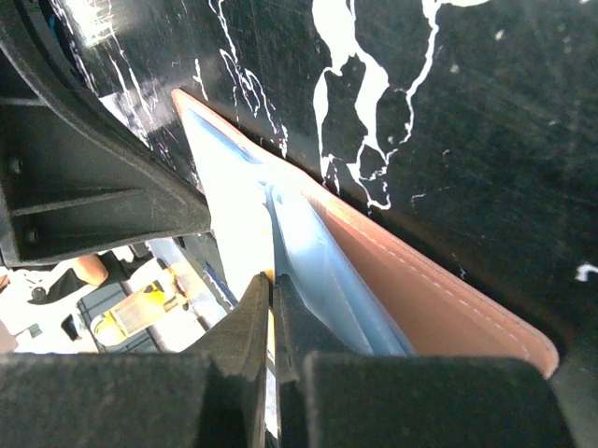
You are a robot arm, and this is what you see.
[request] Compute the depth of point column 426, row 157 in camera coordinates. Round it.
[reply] About 7 cm
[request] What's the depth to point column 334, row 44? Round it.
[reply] About 8 cm
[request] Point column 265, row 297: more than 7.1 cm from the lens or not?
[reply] Yes
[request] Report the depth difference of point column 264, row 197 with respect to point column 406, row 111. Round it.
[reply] About 6 cm
